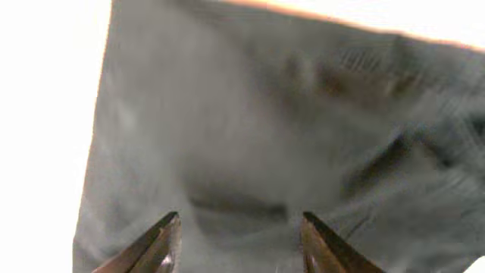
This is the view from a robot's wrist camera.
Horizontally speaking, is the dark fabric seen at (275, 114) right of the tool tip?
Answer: yes
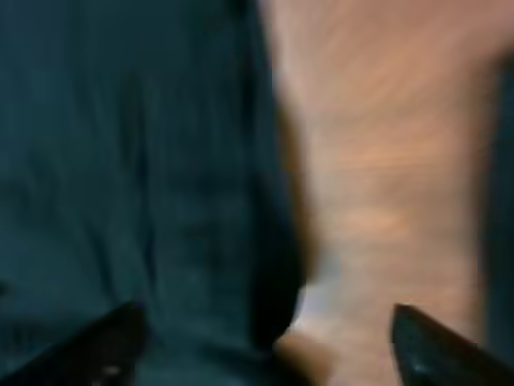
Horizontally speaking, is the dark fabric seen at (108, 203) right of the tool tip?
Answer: no
